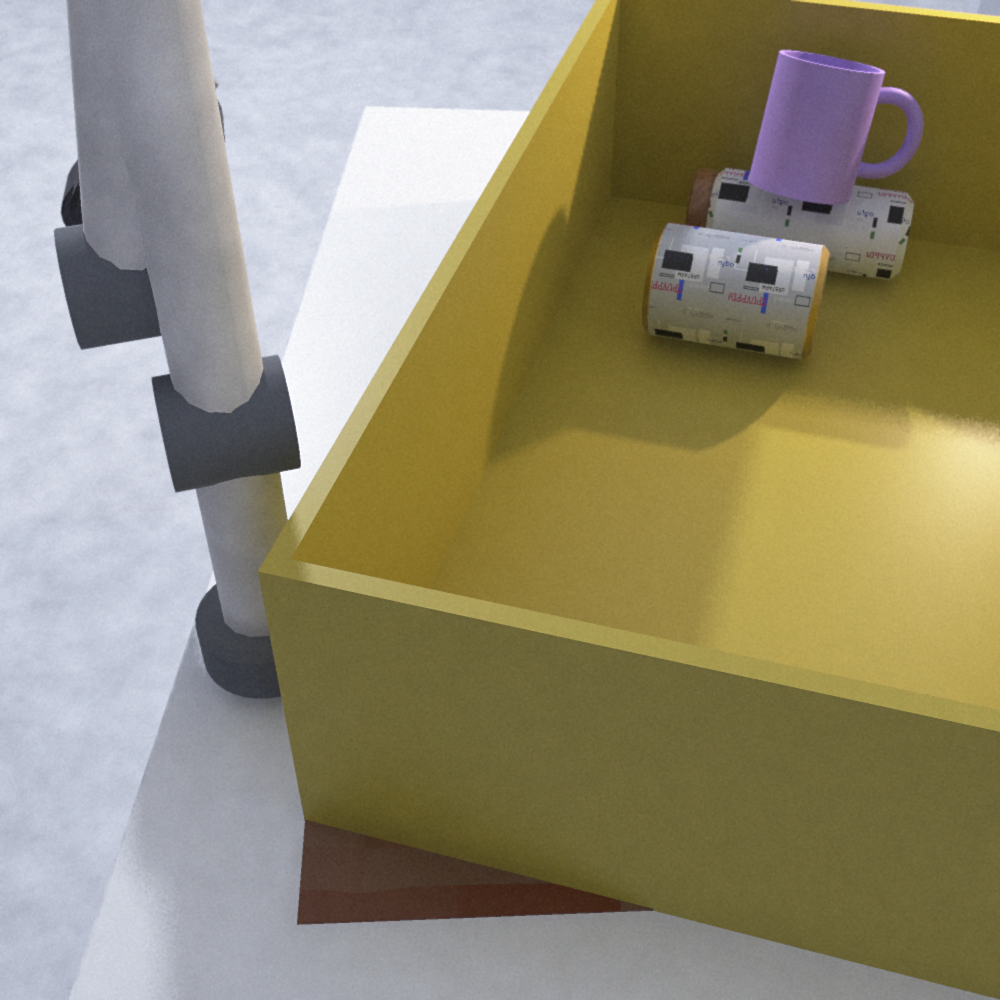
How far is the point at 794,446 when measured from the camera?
840 millimetres

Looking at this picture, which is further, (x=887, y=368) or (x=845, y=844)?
(x=887, y=368)

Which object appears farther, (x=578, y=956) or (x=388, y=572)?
(x=388, y=572)

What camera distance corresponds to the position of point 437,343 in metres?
0.68

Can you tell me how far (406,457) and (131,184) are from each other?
0.19 meters

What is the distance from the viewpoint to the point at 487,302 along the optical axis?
758 mm

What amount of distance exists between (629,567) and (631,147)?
0.40 meters

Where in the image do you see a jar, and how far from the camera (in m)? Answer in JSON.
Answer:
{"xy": [843, 228], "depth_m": 0.936}

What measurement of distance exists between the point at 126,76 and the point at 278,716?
1.072 ft

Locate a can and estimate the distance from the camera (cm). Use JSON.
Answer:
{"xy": [734, 290], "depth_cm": 86.2}

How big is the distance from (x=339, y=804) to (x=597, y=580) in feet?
0.67

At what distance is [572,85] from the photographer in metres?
0.86

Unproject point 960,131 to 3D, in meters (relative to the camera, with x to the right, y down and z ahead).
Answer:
(0.318, -0.254, 0.946)

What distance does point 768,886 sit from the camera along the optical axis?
22.65 inches

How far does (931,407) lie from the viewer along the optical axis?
0.87m

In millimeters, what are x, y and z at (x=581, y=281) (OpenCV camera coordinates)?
(58, -155, 973)

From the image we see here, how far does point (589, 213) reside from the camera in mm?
991

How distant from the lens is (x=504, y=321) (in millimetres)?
805

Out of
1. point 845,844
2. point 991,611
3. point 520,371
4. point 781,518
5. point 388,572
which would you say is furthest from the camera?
point 520,371
